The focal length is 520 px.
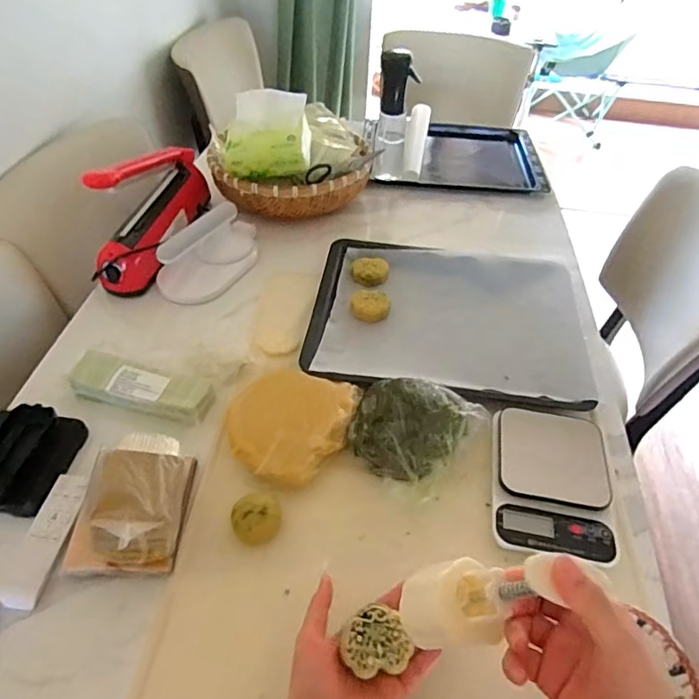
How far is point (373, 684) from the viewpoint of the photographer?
42.6 cm

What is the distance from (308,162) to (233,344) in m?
0.351

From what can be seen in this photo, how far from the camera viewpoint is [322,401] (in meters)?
0.644

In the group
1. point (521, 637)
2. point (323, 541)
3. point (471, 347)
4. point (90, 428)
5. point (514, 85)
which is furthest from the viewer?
point (514, 85)

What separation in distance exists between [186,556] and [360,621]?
20.4 centimetres

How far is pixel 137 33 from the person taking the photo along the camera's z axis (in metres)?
1.338

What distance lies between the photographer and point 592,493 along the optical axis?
1.878 feet

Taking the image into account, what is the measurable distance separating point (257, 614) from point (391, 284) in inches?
20.01

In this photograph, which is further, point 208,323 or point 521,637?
point 208,323

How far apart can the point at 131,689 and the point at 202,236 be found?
60.2 centimetres

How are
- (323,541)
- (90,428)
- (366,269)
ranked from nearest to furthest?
1. (323,541)
2. (90,428)
3. (366,269)

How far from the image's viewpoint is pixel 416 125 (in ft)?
3.933

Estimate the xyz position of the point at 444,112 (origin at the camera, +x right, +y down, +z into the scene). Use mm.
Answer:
(283, -710, 1566)

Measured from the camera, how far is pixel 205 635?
0.494 meters

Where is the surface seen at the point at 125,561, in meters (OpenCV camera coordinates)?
(-0.220, 0.208, 0.516)

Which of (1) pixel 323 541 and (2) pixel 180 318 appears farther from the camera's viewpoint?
(2) pixel 180 318

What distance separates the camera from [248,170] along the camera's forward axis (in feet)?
2.907

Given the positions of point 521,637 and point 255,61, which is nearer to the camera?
point 521,637

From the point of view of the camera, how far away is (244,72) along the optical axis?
1571 mm

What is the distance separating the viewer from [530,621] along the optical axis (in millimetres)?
358

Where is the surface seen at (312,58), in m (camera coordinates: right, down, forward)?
(-0.124, -0.979, 1.762)

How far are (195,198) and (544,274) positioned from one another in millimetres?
621

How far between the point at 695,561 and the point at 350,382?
1157 millimetres
